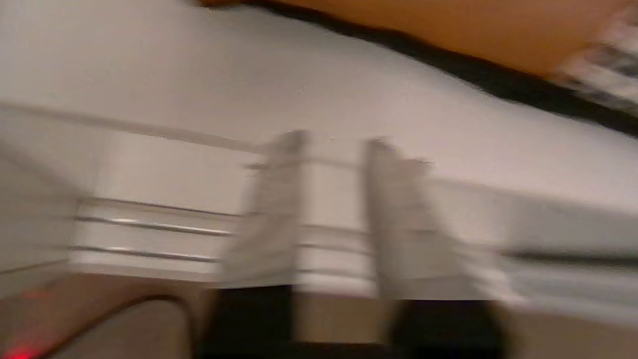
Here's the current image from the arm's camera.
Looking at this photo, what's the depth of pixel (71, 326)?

61.4 centimeters.

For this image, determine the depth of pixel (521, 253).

85.2 centimeters.

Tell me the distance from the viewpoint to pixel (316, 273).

72.4 centimeters.

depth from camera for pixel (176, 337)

66.7 centimeters.

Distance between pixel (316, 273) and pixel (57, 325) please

40.2 centimeters.

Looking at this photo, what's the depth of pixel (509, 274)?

84.9 centimeters.

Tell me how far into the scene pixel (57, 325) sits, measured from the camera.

60.8 centimeters.

